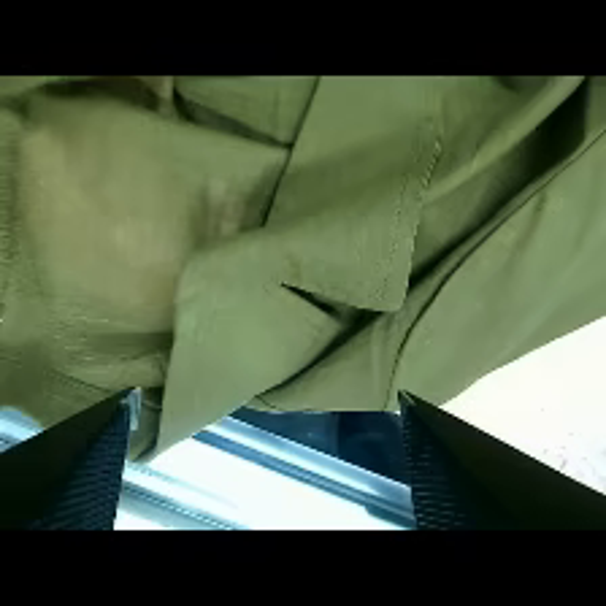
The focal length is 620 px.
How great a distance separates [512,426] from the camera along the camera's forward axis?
0.986 feet

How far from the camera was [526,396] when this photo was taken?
0.30 meters

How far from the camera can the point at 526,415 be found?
29.9cm

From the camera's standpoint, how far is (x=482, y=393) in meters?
0.30

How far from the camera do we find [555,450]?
30.3 centimetres

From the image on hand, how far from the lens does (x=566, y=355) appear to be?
11.40 inches

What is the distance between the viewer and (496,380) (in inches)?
11.65

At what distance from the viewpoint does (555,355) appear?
0.952 feet

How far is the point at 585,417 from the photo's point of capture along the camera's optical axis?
0.30 metres

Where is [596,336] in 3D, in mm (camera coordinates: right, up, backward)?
(153, 0, -286)
